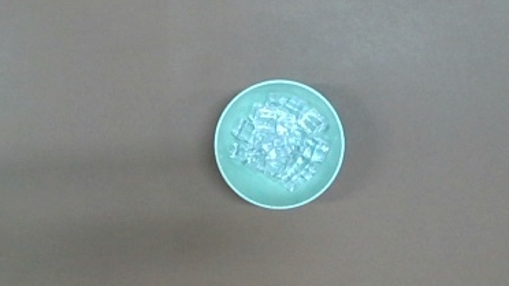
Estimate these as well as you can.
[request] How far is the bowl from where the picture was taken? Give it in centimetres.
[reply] 57.3cm.
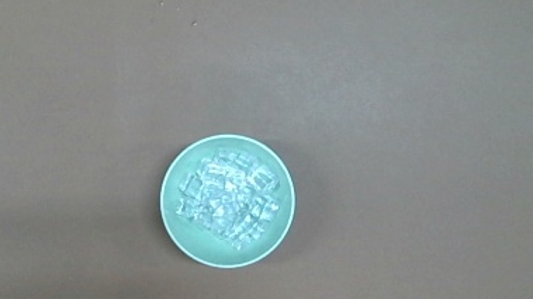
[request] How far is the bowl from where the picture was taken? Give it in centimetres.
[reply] 56.8cm.
